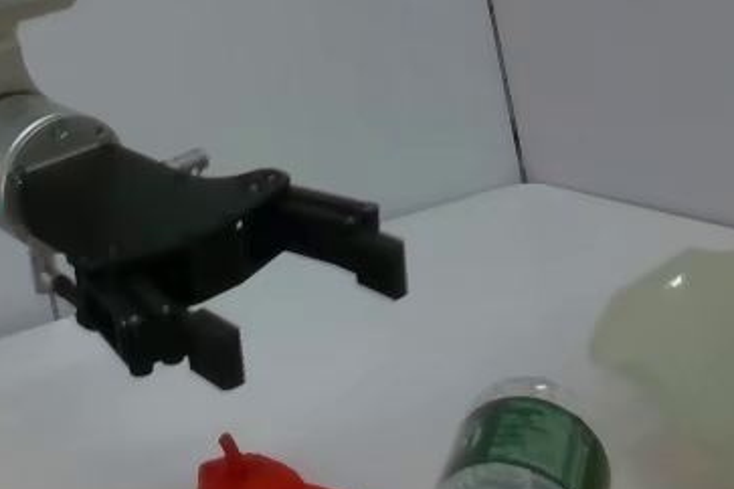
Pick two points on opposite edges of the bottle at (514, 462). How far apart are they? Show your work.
Real size ≈ 5.5 cm
Endpoints: (447, 462), (607, 462)
Size in the image = 607 - 447 = 160 px
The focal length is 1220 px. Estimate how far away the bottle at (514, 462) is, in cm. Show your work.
Depth = focal length × real size / size in the image = 1220 × 5.5 / 160 = 41.9 cm
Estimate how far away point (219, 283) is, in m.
0.417
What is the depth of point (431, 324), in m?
0.740
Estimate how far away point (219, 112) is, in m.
0.944
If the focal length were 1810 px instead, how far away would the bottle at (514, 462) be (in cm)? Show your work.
Depth = focal length × real size / size in the image = 1810 × 5.5 / 160 = 62.2 cm
